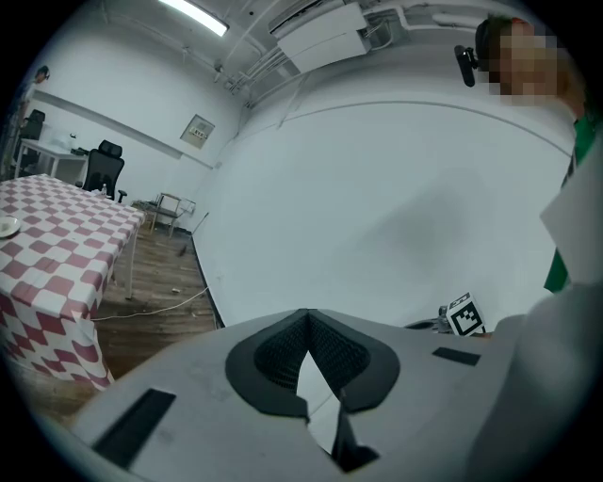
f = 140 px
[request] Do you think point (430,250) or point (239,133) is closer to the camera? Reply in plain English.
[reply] It's point (430,250).
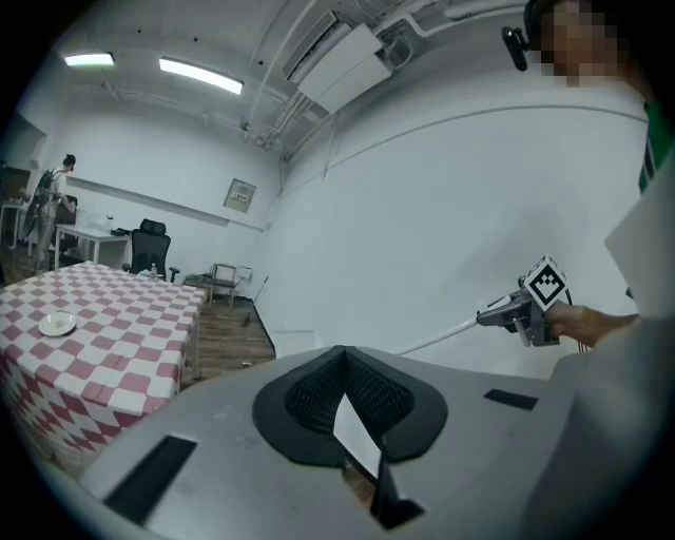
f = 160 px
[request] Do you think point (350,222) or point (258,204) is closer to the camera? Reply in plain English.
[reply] It's point (350,222).
